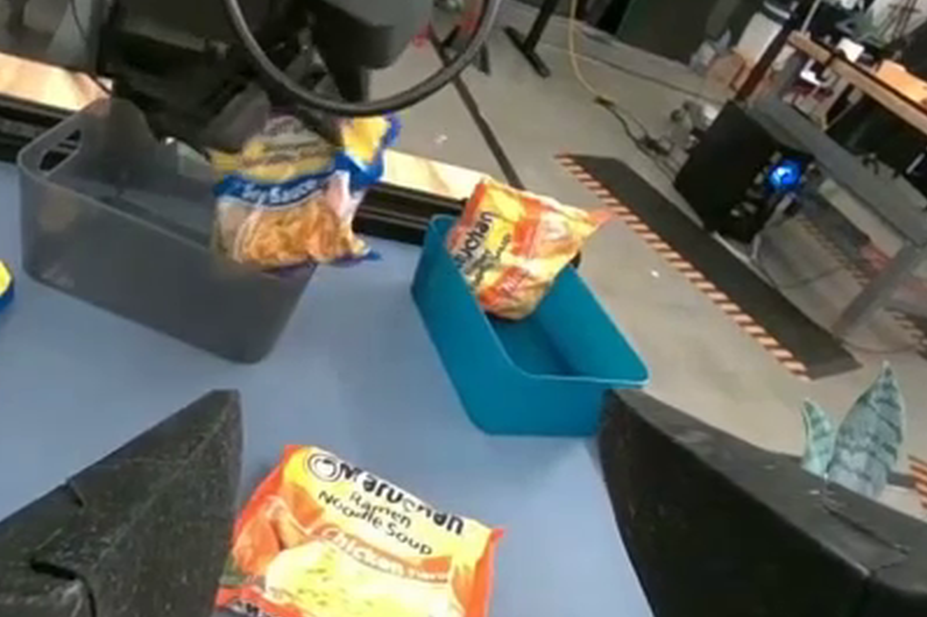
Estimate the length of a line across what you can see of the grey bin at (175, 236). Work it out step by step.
Physical size ≈ 19.4 cm
Edges: (19, 159), (296, 303)
Size in pixels = √((296 - 19)² + (303 - 159)²) = 312 px
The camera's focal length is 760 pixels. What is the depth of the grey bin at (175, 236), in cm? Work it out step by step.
Depth = focal length · physical size / size in pixels = 760 · 19.4 / 312 = 47.3 cm
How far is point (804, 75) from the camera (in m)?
3.493
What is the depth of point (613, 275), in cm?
269.2
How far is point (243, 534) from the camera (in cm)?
37.1
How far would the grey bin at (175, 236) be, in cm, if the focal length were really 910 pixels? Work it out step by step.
Depth = focal length · physical size / size in pixels = 910 · 19.4 / 312 = 56.6 cm
